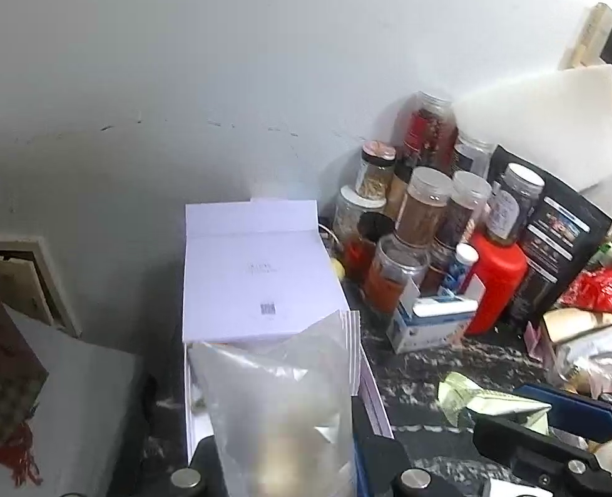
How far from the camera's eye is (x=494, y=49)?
520 mm

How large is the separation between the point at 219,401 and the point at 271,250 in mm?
510

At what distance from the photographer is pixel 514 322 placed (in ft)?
2.011

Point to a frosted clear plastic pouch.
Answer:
(291, 434)

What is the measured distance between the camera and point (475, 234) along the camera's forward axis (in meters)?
0.543

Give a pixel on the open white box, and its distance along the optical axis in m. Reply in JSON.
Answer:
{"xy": [254, 284], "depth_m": 0.532}

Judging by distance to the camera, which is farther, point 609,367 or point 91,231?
point 91,231

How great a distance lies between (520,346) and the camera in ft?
1.925

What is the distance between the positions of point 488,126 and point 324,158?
292 mm

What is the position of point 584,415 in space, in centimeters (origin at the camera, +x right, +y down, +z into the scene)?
(12.5, 6.8, 12.5)

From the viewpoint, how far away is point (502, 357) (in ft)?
1.836

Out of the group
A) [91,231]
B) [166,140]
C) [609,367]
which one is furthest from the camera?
[91,231]

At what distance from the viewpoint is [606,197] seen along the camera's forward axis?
2.181ft

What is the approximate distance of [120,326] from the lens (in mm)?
959

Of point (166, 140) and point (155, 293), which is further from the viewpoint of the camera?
point (155, 293)

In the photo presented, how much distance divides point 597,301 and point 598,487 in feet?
1.997

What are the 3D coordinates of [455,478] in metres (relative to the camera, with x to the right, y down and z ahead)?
(0.193, 0.281, 0.392)

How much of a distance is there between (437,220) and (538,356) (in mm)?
318

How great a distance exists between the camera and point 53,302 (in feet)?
2.885
